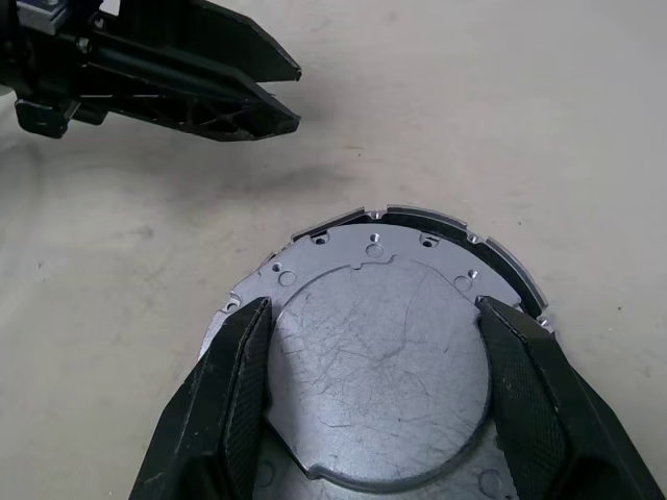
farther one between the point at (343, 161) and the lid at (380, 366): The point at (343, 161).
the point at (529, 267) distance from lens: 136 millimetres.
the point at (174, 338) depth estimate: 131 millimetres.
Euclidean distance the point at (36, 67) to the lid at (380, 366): 132 millimetres.
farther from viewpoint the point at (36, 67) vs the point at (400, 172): The point at (400, 172).
